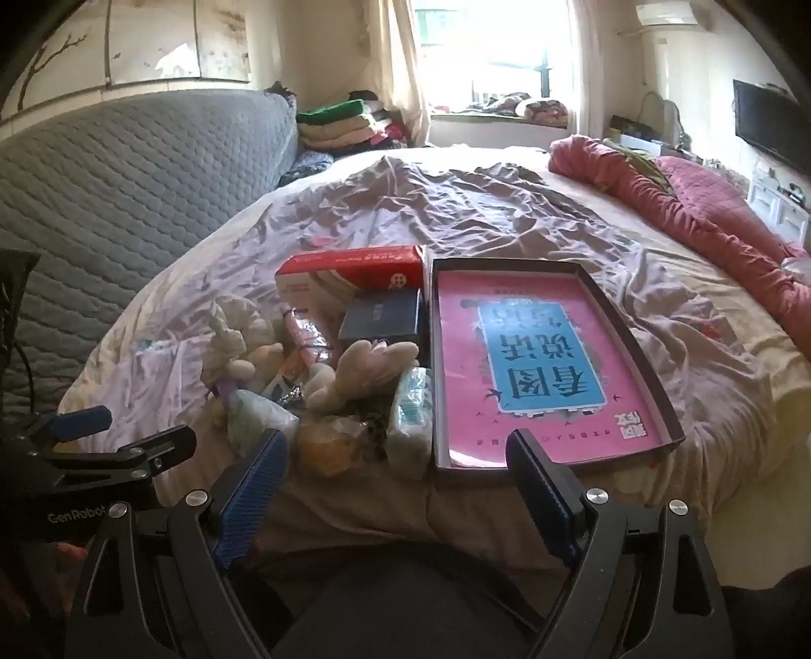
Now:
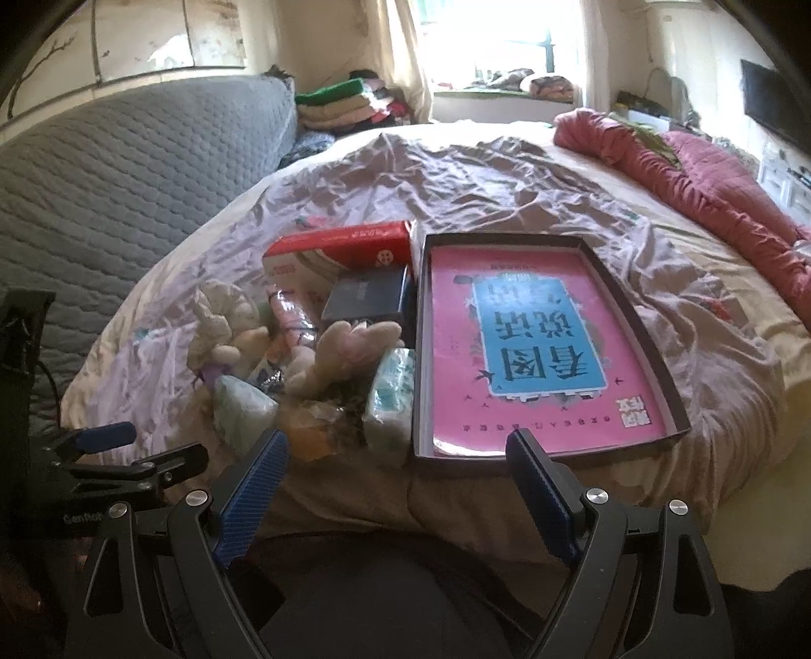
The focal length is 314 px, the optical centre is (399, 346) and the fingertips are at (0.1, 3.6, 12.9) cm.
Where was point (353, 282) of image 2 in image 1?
[368, 303]
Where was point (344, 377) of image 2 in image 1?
[363, 395]
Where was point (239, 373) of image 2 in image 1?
[254, 388]
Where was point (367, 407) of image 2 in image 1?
[391, 421]
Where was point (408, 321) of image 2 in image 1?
[423, 342]
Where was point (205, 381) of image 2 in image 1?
[218, 395]
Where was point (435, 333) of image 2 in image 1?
[445, 354]
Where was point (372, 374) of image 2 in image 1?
[392, 391]
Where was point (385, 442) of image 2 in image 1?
[409, 455]
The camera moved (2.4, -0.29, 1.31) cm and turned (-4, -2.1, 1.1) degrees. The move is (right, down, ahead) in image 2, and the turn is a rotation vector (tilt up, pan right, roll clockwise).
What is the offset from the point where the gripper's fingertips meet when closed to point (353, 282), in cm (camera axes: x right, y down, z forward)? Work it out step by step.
Match in image 1: (368, 303)
Lens distortion: small
Without the rotation = (368, 303) rotated by (4, 2.1, -1.1) degrees = (378, 281)
Parallax in x = 378 - 353 = 25 px
Pixels from centre = 378 - 399 = -21 px
Depth = (focal length * move right - pixels from centre * move ahead) / parallax = (314 * 2.4 - (-21) * 1.31) / 25 = (753.6 - (-27.51)) / 25 = 781.11 / 25 = 31.2 cm
Right of the camera ≈ -4.8 cm
Down from the camera ≈ -6.6 cm
Offset = (right, down, depth) - fingertips = (-4.8, -6.6, 31.2) - (0.1, 3.6, 12.9) = (-4.9, -10.2, 18.3) cm
Between the fingers? no
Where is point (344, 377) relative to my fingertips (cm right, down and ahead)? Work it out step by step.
Match in image 1: (363, 395)
Lens distortion: small
Without the rotation = (363, 395) rotated by (4, 2.1, -1.1) degrees = (376, 373)
Parallax in x = 376 - 344 = 32 px
Pixels from centre = 376 - 399 = -23 px
Depth = (focal length * move right - pixels from centre * move ahead) / parallax = (314 * 2.4 - (-23) * 1.31) / 32 = (753.6 - (-30.13)) / 32 = 783.73 / 32 = 24.5 cm
Right of the camera = (x - centre x) * depth / focal length = (344 - 399) * 24.5 / 314 = -4.3 cm
Down from the camera = (y - centre y) * depth / focal length = (377 - 346) * 24.5 / 314 = 2.4 cm
Offset = (right, down, depth) - fingertips = (-4.3, 2.4, 24.5) - (0.1, 3.6, 12.9) = (-4.4, -1.2, 11.6) cm
Between the fingers? no
